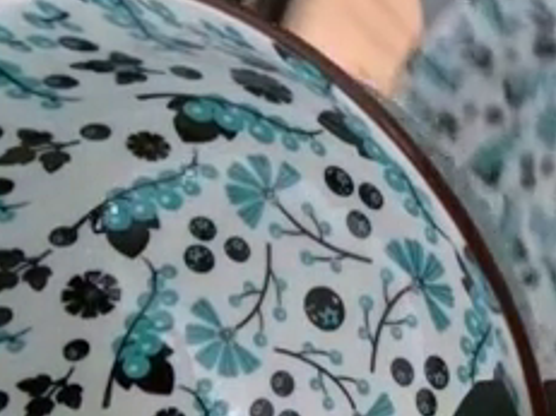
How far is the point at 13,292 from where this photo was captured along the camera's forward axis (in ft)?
0.541

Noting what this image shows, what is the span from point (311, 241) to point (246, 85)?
1.27 inches

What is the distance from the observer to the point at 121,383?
0.168m

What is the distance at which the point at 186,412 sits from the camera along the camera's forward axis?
0.165m

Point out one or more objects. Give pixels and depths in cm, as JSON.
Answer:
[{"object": "held teal bowl", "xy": [167, 282], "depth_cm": 16.8}]

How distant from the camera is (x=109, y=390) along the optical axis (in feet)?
0.549

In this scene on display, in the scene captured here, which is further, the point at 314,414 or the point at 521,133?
the point at 521,133

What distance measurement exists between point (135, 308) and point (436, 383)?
0.067m

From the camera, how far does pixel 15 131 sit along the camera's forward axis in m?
0.152

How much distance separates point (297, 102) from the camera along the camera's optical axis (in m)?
0.135

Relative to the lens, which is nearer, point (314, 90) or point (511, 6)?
point (314, 90)

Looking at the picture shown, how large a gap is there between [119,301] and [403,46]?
0.428m

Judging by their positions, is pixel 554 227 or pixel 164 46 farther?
pixel 554 227

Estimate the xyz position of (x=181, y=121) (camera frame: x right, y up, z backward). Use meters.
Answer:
(-0.016, 0.015, -0.152)

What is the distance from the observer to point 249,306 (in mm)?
162

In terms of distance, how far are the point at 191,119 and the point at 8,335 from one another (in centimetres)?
5.6

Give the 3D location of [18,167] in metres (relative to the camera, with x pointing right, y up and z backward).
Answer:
(-0.046, 0.007, -0.157)

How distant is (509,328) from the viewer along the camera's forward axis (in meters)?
0.085
